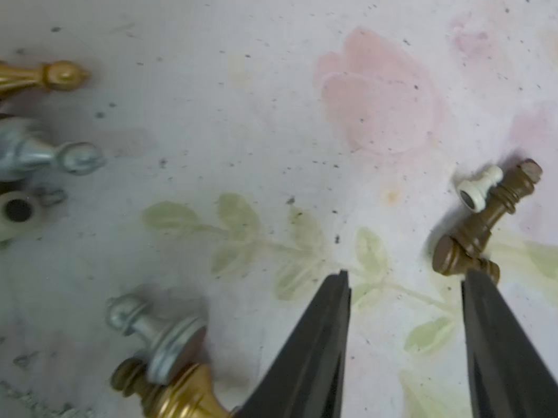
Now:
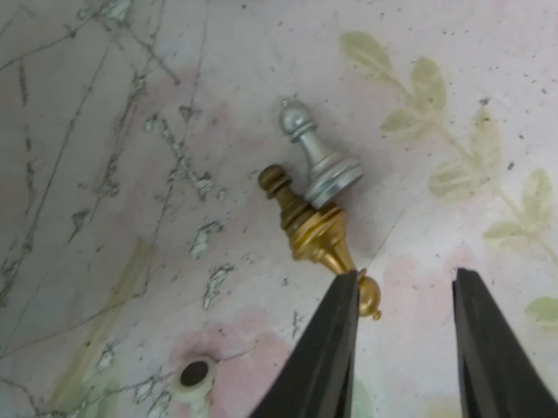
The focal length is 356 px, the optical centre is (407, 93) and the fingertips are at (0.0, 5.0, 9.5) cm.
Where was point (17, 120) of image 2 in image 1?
out of view
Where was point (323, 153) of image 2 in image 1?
[156, 329]
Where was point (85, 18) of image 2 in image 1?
out of view
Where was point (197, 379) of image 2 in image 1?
out of view
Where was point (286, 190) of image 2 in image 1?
[141, 379]
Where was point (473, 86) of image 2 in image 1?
[276, 193]
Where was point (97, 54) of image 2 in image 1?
out of view
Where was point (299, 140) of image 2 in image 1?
[133, 329]
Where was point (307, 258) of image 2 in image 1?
out of view
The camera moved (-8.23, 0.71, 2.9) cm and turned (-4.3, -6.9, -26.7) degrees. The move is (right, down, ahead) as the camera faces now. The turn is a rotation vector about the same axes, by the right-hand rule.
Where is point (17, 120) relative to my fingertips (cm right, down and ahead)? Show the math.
In image 1: out of view, so can't triangulate
Depth ≈ 14.8 cm
Right of the camera = (x - centre x) * depth / focal length = (17 - 407) * 14.8 / 356 = -16.2 cm
Down from the camera = (y - centre y) * depth / focal length = (120 - 93) * 14.8 / 356 = 1.1 cm
From the fingertips = (right, down, depth) - fingertips = (-16.2, 1.1, 14.8) - (0.0, 5.0, 9.5) = (-16.2, -3.9, 5.3) cm
Between the fingers? no
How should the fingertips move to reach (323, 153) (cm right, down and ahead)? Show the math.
In image 1: (156, 329)
Lens distortion: small
Corrected for the turn = (156, 329) rotated by (4.3, 6.9, 26.7) degrees = (158, 165)
Parallax in x = 158 - 323 = -165 px
Pixels from centre = 158 - 407 = -249 px
Depth = (focal length * move right - pixels from centre * move ahead) / parallax = (356 * (-8.23) - (-249) * 2.9) / (-165) = (-2929.88 - (-722.1)) / (-165) = -2207.78 / (-165) = 13.4 cm
Right of the camera ≈ -3.1 cm
Down from the camera ≈ 2.1 cm
From the fingertips = (right, down, depth) - fingertips = (-3.1, 2.1, 13.4) - (0.0, 5.0, 9.5) = (-3.1, -2.9, 3.9) cm
Between the fingers? no
